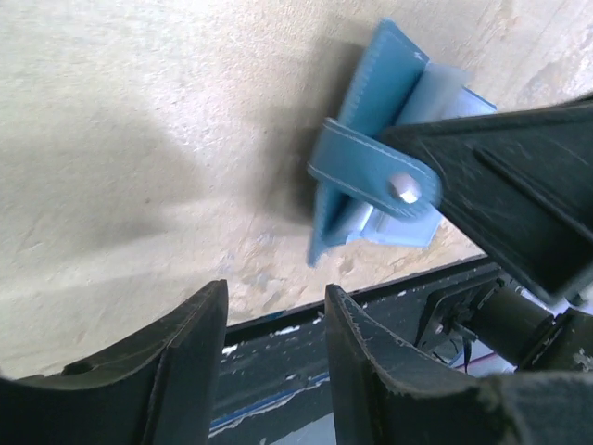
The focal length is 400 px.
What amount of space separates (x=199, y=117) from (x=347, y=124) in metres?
0.062

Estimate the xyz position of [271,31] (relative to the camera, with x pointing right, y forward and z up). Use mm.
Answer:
(-9, 151, 73)

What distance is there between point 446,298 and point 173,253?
0.265 metres

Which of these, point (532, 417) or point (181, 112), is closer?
point (532, 417)

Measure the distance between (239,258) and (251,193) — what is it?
0.036 metres

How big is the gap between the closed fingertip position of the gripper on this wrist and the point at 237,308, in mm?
75

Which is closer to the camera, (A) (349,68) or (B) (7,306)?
(B) (7,306)

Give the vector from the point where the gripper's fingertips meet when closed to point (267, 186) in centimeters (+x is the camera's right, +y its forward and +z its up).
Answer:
(-0.6, 3.9, 4.2)

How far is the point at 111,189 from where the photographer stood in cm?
14.4

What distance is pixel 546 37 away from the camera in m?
0.268

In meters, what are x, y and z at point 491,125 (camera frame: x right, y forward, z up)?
(0.065, 0.133, 0.032)

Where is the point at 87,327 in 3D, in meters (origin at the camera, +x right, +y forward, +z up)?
(-0.088, 0.166, -0.044)

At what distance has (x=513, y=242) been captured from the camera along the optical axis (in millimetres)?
137

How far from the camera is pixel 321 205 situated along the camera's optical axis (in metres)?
0.176

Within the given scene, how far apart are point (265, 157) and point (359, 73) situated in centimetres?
5.4

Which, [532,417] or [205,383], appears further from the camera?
[205,383]

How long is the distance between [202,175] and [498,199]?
112mm

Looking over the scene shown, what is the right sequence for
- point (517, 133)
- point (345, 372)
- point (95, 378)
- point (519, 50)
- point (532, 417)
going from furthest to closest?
point (519, 50) → point (517, 133) → point (345, 372) → point (95, 378) → point (532, 417)

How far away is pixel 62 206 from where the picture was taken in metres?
0.137

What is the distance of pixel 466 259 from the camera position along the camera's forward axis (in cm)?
37.1

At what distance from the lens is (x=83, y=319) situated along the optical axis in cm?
16.3

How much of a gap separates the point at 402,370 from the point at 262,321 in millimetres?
169

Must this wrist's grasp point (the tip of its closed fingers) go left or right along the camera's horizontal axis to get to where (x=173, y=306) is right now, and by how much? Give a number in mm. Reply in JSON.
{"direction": "left", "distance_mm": 50}

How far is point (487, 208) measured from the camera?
0.139 meters

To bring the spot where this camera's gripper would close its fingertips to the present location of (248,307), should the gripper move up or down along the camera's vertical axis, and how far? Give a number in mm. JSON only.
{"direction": "down", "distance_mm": 22}

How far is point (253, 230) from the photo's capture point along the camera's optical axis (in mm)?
195

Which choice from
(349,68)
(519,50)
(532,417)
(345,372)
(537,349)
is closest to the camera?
(532,417)
